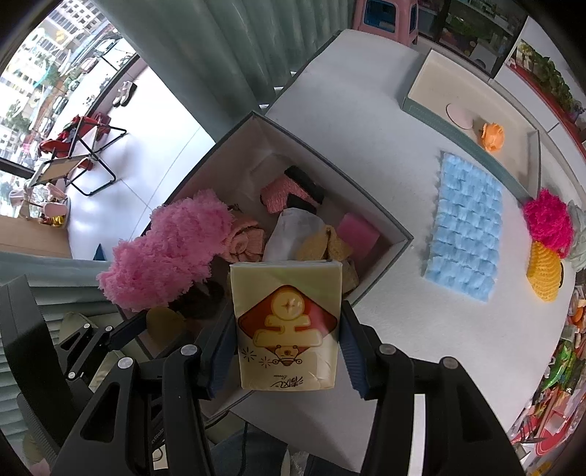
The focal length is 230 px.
(1) Quick one: the spot at (425,85) or the pink sponge at (357,231), which is farther out from the camera?
Solution: The spot at (425,85).
(2) what depth is the cream tissue pack at (288,326) at
Answer in centimeters.
Solution: I'd estimate 10.1 centimeters.
(3) Tell me the distance from the viewpoint to the blue fluffy mat at (465,227). Answer in centimeters.
Solution: Close to 23.5 centimeters.
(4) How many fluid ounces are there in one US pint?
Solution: There are 16 US fluid ounces in one US pint.
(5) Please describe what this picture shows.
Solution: A black robotic gripper holds a cream packet with a cartoon design above an open bin of soft items, beside a white table on which a tray and other objects rest.
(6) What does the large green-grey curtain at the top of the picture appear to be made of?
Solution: It appears to be made of fabric.
(7) Determine the distance from the pink sponge at (357,231) to the spot at (300,313). Answer in centimeters.
Solution: Approximately 14.5 centimeters.
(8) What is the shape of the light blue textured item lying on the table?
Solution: It is roughly rectangular.
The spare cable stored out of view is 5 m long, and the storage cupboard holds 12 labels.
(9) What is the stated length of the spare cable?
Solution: 5 m.
